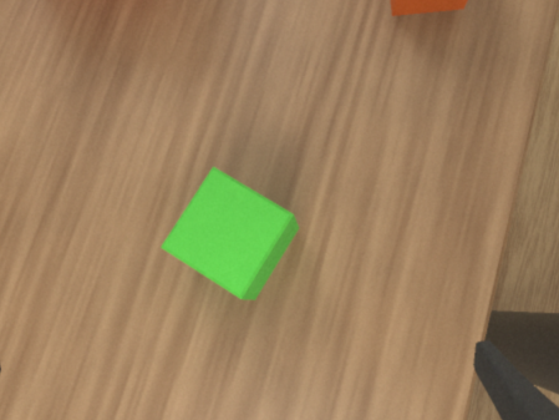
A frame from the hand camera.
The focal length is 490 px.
Estimate depth: the block at (x=232, y=234). Measure in centimetres. Answer: That's 18 cm.
Measure the point at (x=506, y=89) to the block at (x=232, y=234), straight line. Measure in centimetres. Answer: approx 14 cm
What distance separates the point at (x=435, y=114) from the point at (x=522, y=52) in centimetres? Answer: 5 cm
How far are the point at (x=280, y=343) and the point at (x=538, y=175) from each other in centimetres? Answer: 77 cm or so.
How far is the point at (x=54, y=124) to the point at (x=430, y=234) in centimetres? Answer: I'd say 18 cm.
How far off is the point at (x=54, y=124) from whoever took this picture in centimetres? Answer: Close to 24 cm.
Quick one: depth of the point at (x=522, y=52) in centimetres? Answer: Looks like 22 cm.
How far back from the lens is the point at (x=430, y=234) in centimetres? Answer: 21 cm.
